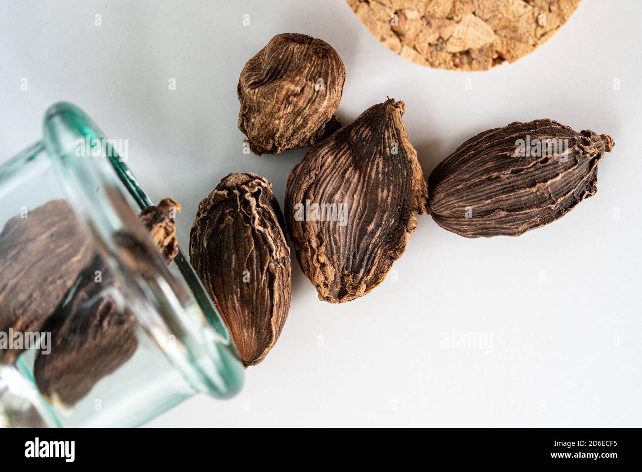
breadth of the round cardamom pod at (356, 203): 0.021 metres
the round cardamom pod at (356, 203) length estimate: 0.032 metres
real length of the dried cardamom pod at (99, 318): 0.029 metres
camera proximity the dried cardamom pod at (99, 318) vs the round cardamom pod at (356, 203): the dried cardamom pod
